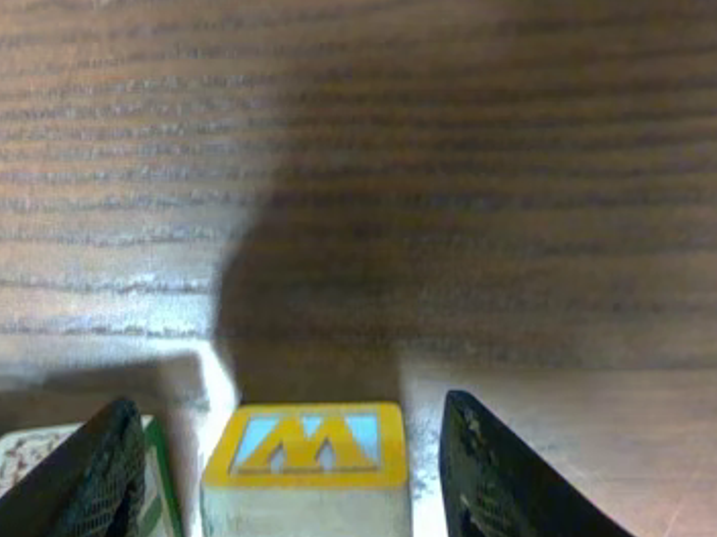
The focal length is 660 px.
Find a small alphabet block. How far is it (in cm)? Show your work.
Pixel: (308, 468)
Endpoints: (202, 491), (408, 491)
Apparent span = 408 − 202 = 206 px
Physical span ≈ 2.8 cm
Depth = focal length × physical span / apparent span = 660 × 2.8 / 206 = 9.0 cm
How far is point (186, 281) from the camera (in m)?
0.12
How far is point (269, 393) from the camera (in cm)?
12.0
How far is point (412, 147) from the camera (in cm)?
11.3
